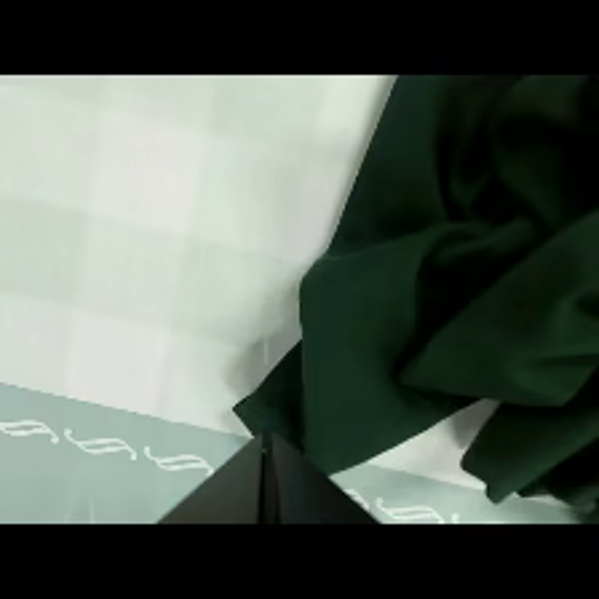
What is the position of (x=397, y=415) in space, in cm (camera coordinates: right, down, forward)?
(5.9, 3.6, 26.3)

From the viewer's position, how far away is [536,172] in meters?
0.236

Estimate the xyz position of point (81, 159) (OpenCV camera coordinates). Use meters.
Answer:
(-0.072, -0.070, 0.246)

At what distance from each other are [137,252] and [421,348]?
125 millimetres

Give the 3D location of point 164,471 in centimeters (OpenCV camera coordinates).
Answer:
(-4.6, 6.6, 29.2)

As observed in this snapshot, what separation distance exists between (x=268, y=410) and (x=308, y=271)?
2.42 inches

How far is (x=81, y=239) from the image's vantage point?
257 millimetres

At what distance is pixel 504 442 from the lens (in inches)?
10.30

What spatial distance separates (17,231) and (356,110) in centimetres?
14.7

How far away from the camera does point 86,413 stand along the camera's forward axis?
284 millimetres

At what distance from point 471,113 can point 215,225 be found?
10.8cm

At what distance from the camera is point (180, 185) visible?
249 mm

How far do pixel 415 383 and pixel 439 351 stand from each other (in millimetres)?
17

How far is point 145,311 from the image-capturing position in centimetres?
26.7

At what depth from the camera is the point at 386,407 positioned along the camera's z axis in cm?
26.1

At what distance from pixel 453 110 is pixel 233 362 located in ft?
0.443

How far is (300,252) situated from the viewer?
10.10 inches

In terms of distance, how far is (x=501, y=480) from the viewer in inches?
10.33
